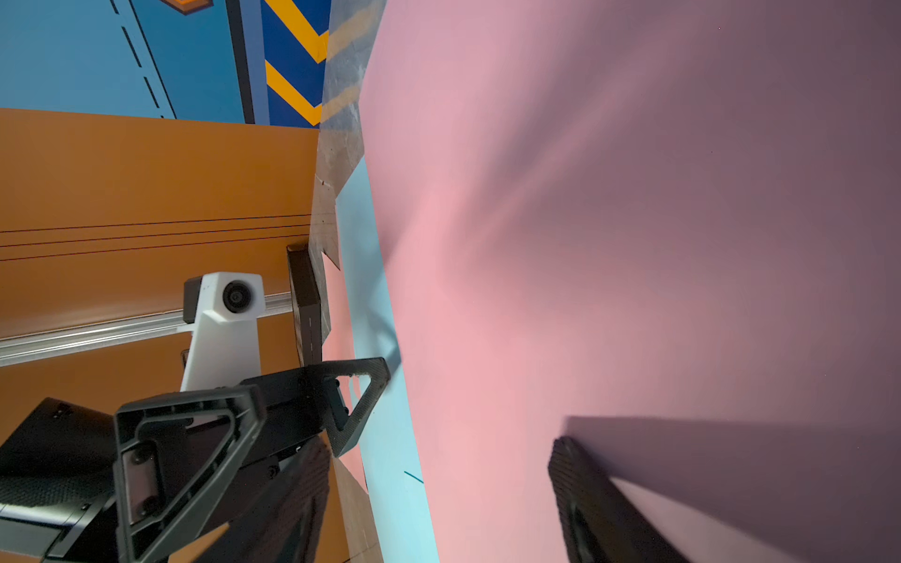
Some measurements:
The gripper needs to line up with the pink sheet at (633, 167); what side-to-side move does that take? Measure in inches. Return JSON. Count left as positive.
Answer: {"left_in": -1.6}
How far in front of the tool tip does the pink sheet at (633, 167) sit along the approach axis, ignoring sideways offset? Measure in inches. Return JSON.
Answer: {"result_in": 0.4}
